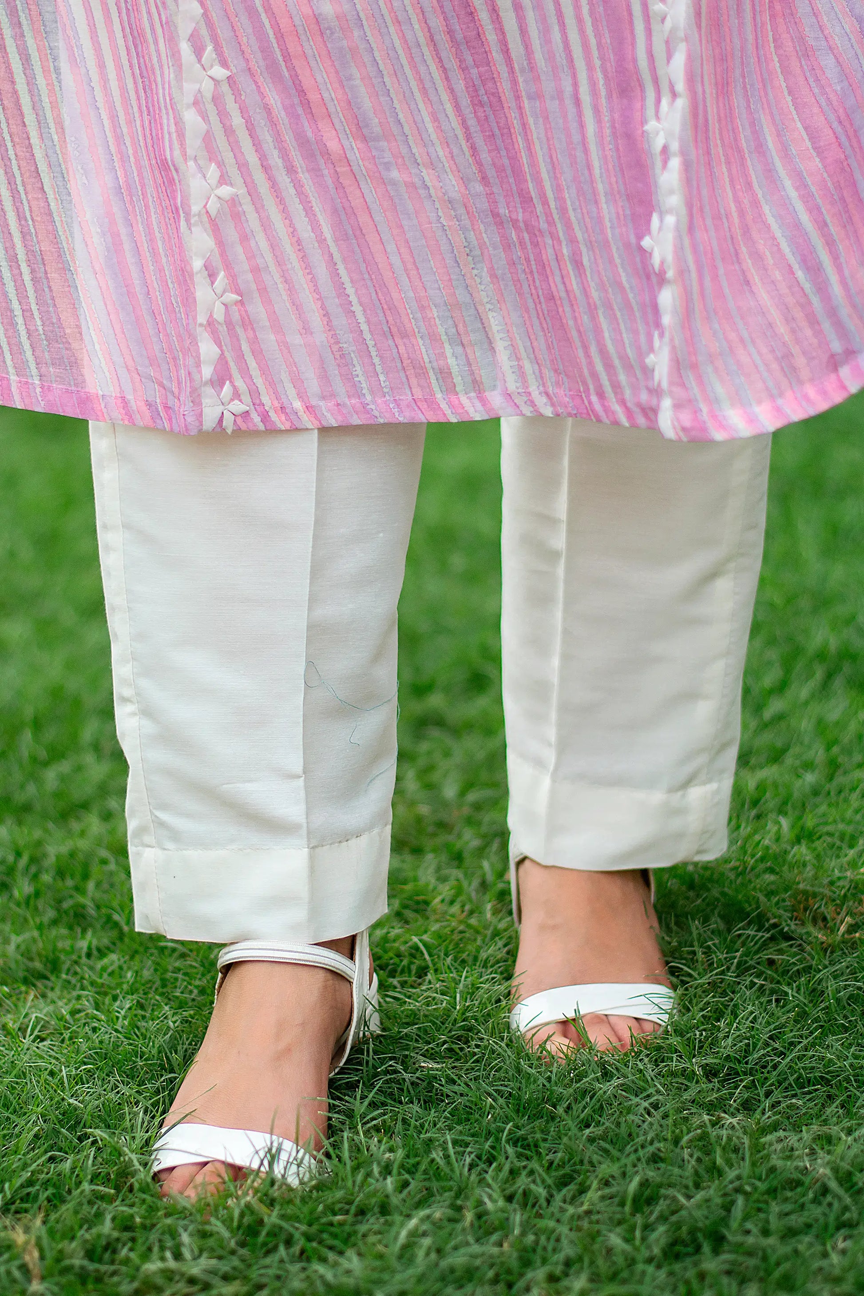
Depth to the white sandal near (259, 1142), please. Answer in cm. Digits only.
115.4
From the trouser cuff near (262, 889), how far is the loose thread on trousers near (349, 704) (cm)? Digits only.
12.3
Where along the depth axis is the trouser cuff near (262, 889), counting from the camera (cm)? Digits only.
118.4
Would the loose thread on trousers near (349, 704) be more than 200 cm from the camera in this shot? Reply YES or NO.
NO
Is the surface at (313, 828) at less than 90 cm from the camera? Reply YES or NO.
NO
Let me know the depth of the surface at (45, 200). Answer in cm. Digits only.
112.9
